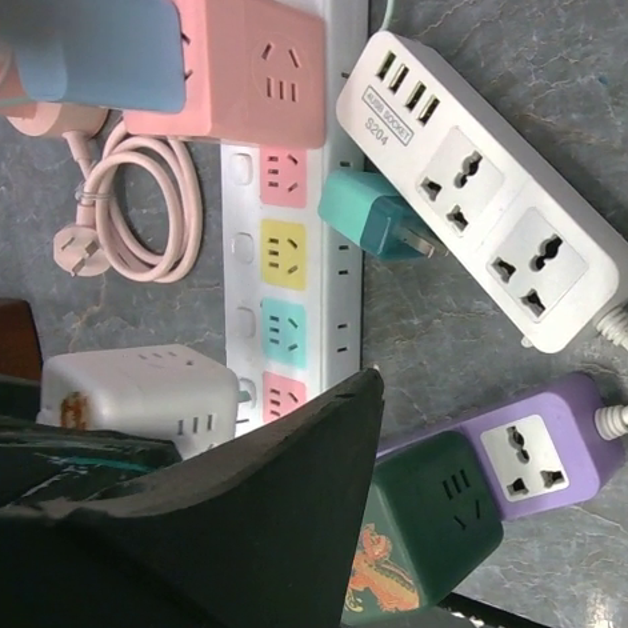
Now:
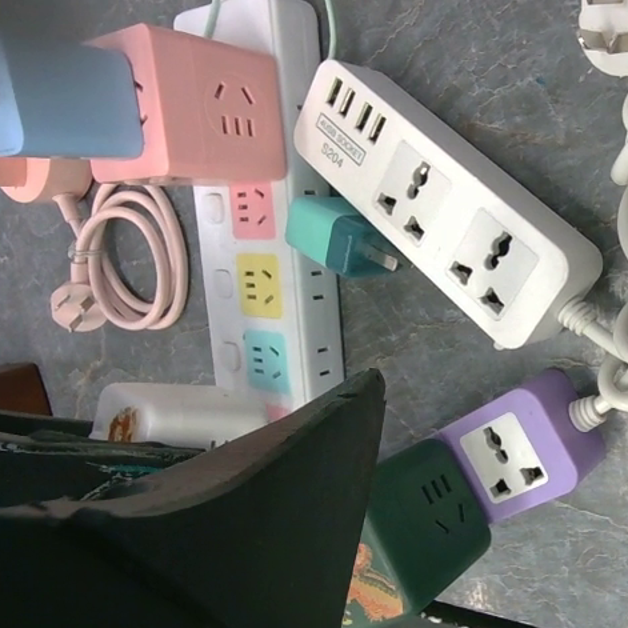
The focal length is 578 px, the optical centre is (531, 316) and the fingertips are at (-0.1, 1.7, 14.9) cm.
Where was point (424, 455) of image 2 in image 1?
[444, 448]
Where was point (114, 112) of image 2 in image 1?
[157, 64]
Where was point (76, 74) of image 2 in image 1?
[124, 20]
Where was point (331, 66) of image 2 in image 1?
[385, 38]
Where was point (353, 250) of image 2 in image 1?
[390, 232]
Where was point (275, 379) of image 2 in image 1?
[291, 351]
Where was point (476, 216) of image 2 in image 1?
[526, 215]
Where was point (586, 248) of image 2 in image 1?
out of view
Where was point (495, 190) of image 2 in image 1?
[548, 189]
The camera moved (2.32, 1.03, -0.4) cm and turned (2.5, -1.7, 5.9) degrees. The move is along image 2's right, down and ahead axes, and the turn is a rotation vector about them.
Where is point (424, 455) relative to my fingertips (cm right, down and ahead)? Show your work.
Match in image 1: (444, 448)
Lens distortion: small
Corrected for the turn = (444, 448) rotated by (-2.5, 1.7, -5.9) degrees = (476, 482)
Disparity in x = 476 - 424 = 52 px
Pixels from centre = 476 - 531 = -55 px
Depth = (focal length * move right - pixels from centre * move ahead) / disparity = (578 * 2.32 - (-55) * (-0.4)) / 52 = (1340.96 - 22) / 52 = 1318.96 / 52 = 25.4 cm
Right of the camera = (x - centre x) * depth / focal length = (424 - 531) * 25.4 / 578 = -4.7 cm
Down from the camera = (y - centre y) * depth / focal length = (455 - 316) * 25.4 / 578 = 6.1 cm
Offset = (right, down, depth) - fingertips = (-4.7, 6.1, 25.4) - (-0.1, 1.7, 14.9) = (-4.6, 4.4, 10.5) cm
Between the fingers? no
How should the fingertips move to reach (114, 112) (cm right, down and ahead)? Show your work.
Match in image 1: (157, 64)
Lens distortion: small
Corrected for the turn = (157, 64) rotated by (-2.5, 1.7, -5.9) degrees = (165, 135)
Disparity in x = 165 - 114 = 51 px
Pixels from centre = 165 - 531 = -366 px
Depth = (focal length * move right - pixels from centre * move ahead) / disparity = (578 * 2.32 - (-366) * (-0.4)) / 51 = (1340.96 - 146.4) / 51 = 1194.56 / 51 = 23.4 cm
Right of the camera ≈ -17.2 cm
Down from the camera ≈ -8.3 cm
Offset = (right, down, depth) - fingertips = (-17.2, -8.3, 23.4) - (-0.1, 1.7, 14.9) = (-17.1, -10.0, 8.5) cm
Between the fingers? no
